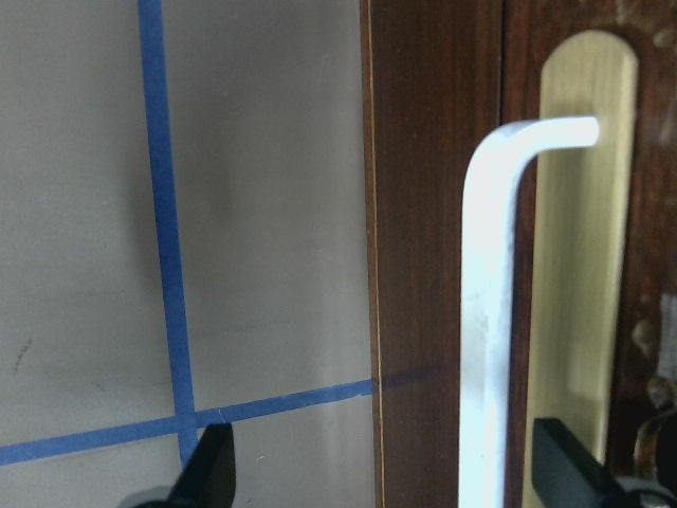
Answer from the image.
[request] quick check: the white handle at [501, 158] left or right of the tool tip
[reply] right
